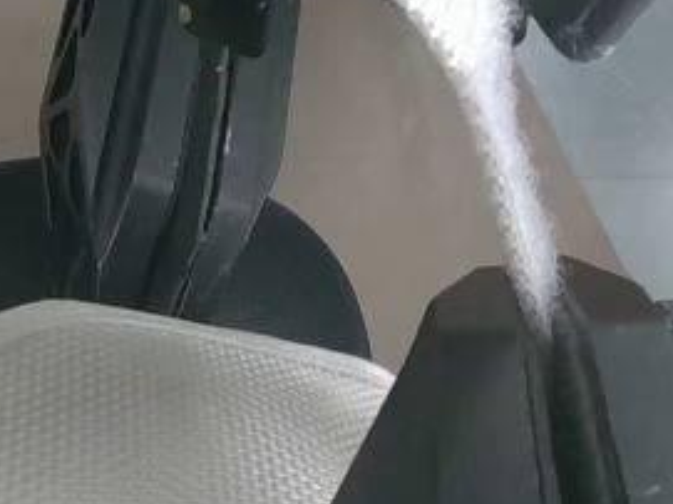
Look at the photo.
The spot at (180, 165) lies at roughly 5.6 in from the camera.
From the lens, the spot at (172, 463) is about 4.6 in away.
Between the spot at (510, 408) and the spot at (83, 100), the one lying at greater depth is the spot at (83, 100).
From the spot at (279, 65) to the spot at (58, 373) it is 2.4 in.
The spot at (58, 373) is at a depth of 4.8 in.
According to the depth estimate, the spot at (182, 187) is 5.6 in from the camera.
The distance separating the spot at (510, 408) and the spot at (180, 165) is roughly 3.3 in.
